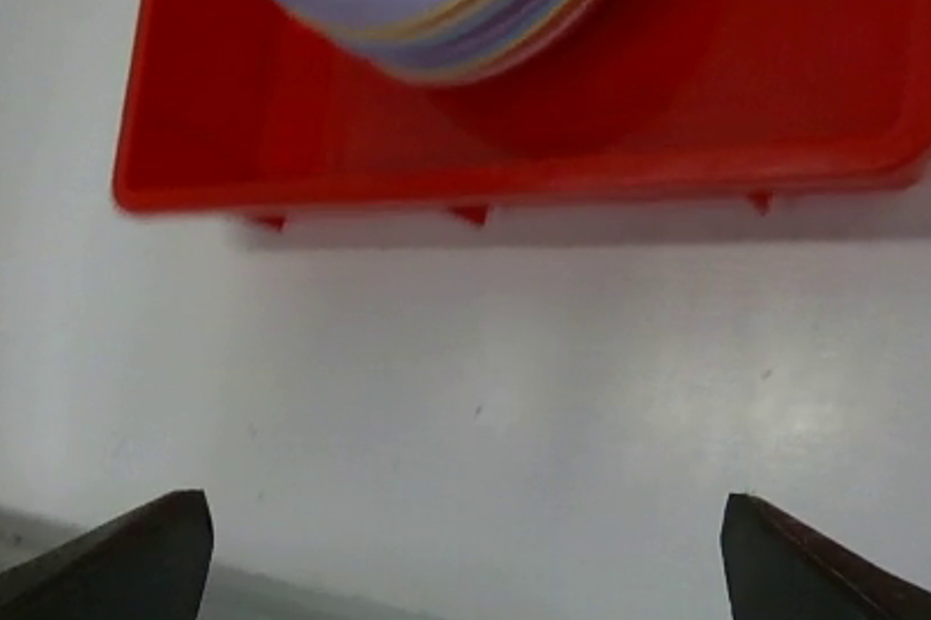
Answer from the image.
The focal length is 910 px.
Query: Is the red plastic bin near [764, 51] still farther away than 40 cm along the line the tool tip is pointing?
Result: no
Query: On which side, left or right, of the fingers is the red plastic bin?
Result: right
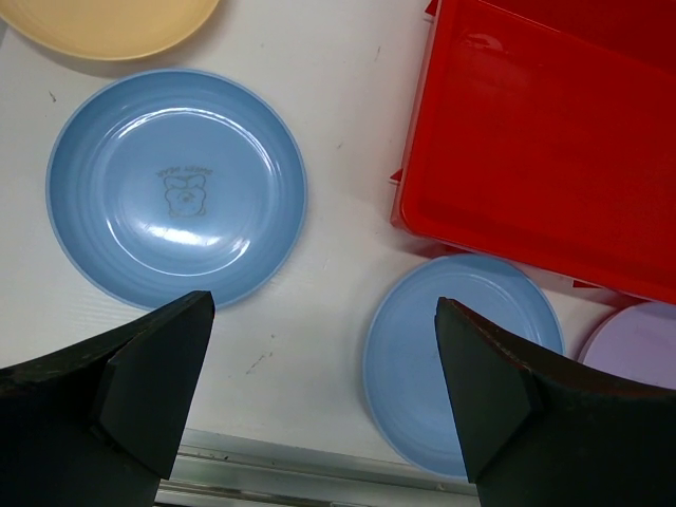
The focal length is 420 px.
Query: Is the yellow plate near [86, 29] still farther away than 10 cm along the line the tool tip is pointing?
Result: yes
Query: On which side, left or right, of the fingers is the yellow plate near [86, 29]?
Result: left
